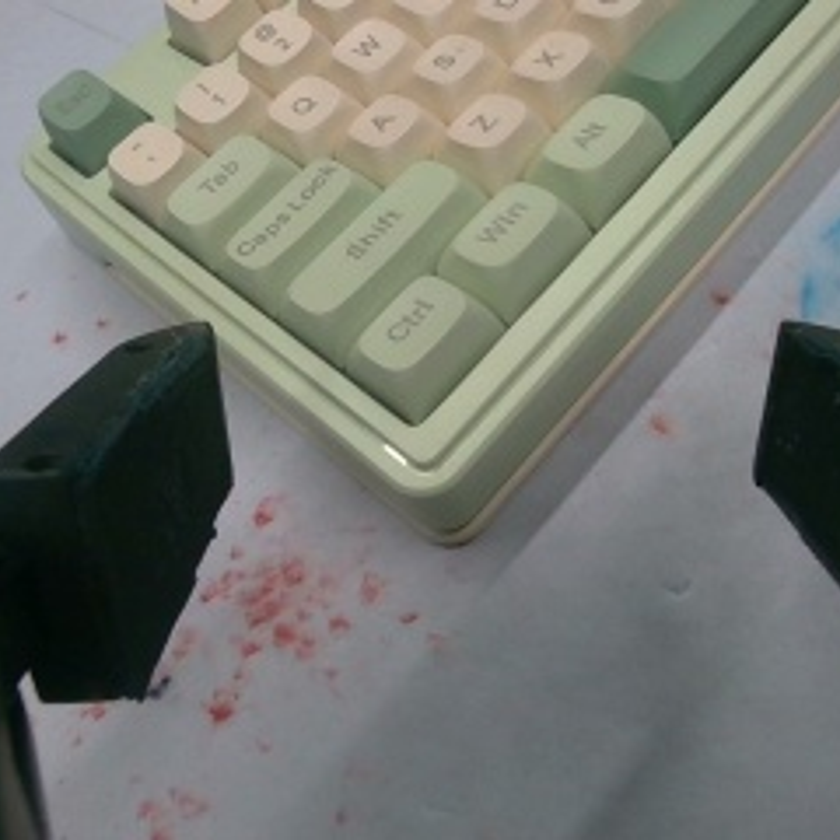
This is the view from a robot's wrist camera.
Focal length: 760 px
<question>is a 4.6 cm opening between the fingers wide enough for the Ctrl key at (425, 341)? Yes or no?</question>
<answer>yes</answer>
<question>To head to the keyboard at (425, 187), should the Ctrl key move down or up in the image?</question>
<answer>up</answer>
